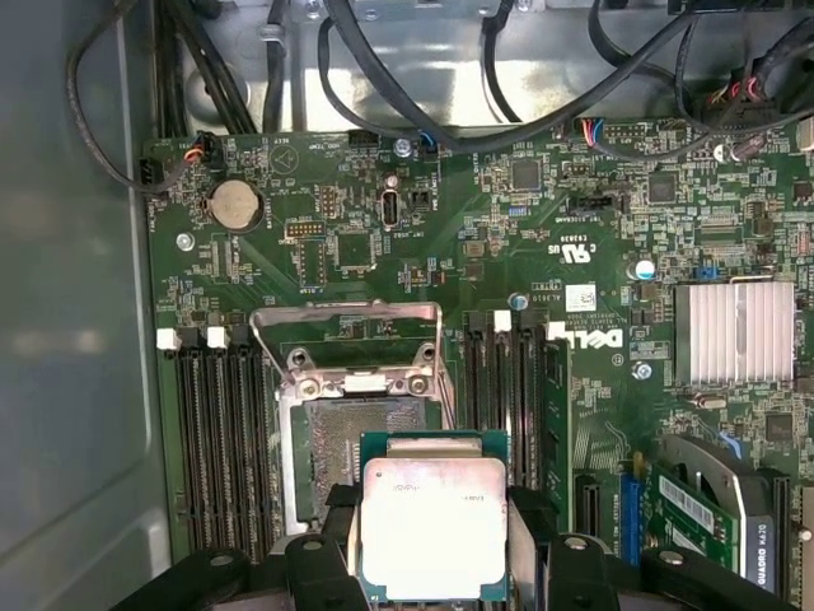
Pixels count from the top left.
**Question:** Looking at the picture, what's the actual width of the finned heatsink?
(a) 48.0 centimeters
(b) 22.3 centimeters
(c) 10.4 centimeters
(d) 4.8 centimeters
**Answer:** (d) 4.8 centimeters

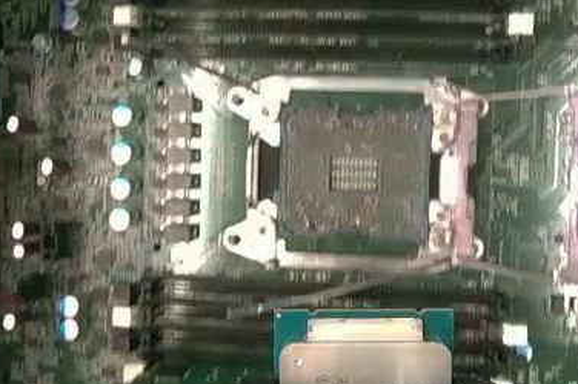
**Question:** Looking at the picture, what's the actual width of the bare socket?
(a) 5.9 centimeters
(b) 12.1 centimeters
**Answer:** (a) 5.9 centimeters

